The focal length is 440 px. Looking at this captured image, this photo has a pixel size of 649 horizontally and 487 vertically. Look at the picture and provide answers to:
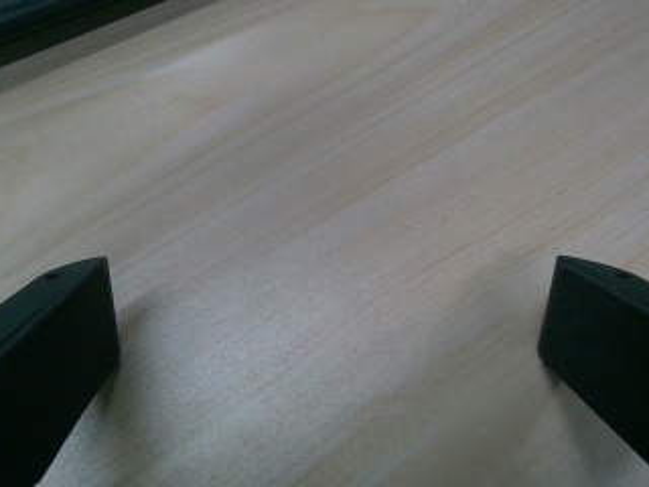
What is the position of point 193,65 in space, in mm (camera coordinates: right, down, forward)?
(-52, -70, 169)

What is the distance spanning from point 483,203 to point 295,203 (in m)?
0.062

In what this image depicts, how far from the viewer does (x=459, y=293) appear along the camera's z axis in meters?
0.136

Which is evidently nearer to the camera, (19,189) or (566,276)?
(566,276)

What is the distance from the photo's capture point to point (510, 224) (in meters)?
0.148

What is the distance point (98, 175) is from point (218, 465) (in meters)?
0.101

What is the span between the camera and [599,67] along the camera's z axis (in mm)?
182

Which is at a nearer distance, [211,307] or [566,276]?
[566,276]

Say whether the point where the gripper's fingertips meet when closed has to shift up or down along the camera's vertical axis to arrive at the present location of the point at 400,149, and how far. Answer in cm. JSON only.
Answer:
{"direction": "up", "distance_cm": 4.0}

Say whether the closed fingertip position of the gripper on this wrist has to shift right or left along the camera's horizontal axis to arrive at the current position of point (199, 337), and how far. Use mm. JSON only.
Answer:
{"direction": "left", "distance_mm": 36}

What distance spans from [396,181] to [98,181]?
3.99 inches

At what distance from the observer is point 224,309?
128 millimetres

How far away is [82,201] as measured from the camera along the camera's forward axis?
13.9 centimetres

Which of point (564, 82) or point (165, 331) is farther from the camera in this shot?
point (564, 82)

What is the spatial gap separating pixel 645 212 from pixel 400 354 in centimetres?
9.7

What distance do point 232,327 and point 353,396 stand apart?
0.128 feet

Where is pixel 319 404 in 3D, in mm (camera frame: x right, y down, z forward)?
(-2, 43, 119)

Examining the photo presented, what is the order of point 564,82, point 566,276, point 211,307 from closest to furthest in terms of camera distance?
point 566,276 < point 211,307 < point 564,82

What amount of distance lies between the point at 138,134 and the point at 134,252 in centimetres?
4.7

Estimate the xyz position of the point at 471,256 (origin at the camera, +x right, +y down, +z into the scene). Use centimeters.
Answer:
(4.5, 0.4, 14.2)

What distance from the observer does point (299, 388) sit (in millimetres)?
120

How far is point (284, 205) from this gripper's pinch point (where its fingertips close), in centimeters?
3.9

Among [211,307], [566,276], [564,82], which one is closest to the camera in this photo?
[566,276]

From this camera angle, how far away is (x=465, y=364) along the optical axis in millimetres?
127

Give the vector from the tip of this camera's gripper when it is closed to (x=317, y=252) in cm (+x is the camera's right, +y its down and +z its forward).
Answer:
(-0.2, -0.4, 2.5)

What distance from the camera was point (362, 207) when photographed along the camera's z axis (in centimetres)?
14.6

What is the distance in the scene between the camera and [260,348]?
12.4 centimetres
